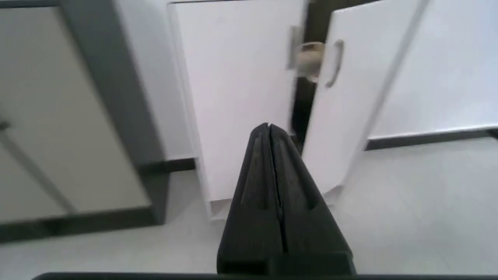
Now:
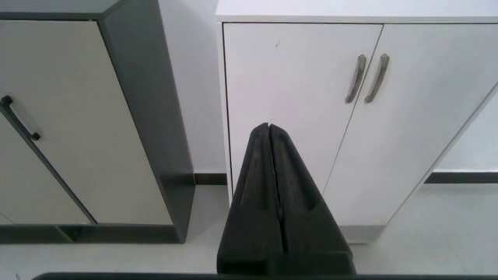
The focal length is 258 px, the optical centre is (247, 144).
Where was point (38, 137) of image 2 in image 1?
[7, 126]
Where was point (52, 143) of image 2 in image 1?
[23, 132]
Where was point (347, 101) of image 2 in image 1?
[287, 68]
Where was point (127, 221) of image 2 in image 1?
[105, 207]
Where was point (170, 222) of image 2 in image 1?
[147, 204]
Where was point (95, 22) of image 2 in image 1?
[55, 8]
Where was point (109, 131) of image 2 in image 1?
[78, 114]
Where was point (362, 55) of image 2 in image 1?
[292, 26]
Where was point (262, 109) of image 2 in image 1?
[216, 81]
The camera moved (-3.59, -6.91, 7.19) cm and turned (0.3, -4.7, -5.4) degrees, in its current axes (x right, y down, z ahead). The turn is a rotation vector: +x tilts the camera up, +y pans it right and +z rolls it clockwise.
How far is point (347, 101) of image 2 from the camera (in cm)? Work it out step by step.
Match in image 1: (287, 68)
Lens distortion: small
With the camera's turn undone = (287, 68) rotated by (-0.3, 4.7, 5.4) degrees = (316, 73)
Parallax in x = 316 − 347 = -31 px
Pixels from centre = 316 − 247 = 69 px
Depth = (focal length × move right − pixels from centre × move ahead) / parallax = (258 × (-3.59) − 69 × 7.19) / (-31) = (-926.22 − 496.11) / (-31) = -1422.33 / (-31) = 45.9 cm
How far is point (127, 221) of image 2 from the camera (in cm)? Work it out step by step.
Match in image 1: (105, 207)
Lens distortion: small
With the camera's turn undone = (105, 207) rotated by (-0.3, 4.7, 5.4) degrees = (126, 194)
Parallax in y = 194 − 221 = -27 px
Pixels from centre = 194 − 144 = 50 px
Depth = (focal length × move down − pixels from centre × move ahead) / parallax = (258 × (-6.91) − 50 × 7.19) / (-27) = (-1782.78 − 359.5) / (-27) = -2142.28 / (-27) = 79.3 cm
